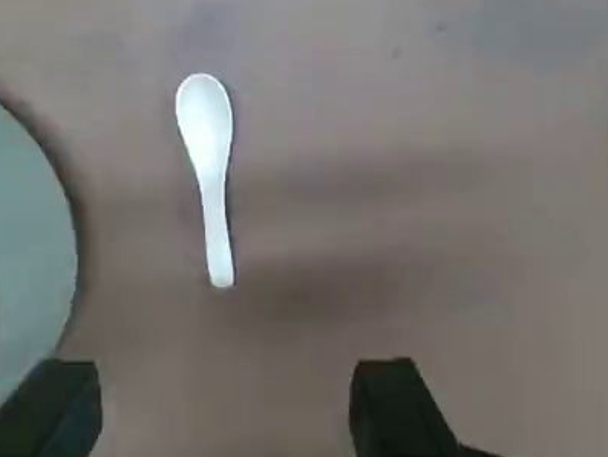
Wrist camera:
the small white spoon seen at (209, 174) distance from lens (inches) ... 16
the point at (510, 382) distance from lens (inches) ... 17
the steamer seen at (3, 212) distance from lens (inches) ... 12
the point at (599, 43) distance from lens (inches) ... 16
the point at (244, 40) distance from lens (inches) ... 15
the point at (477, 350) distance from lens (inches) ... 17
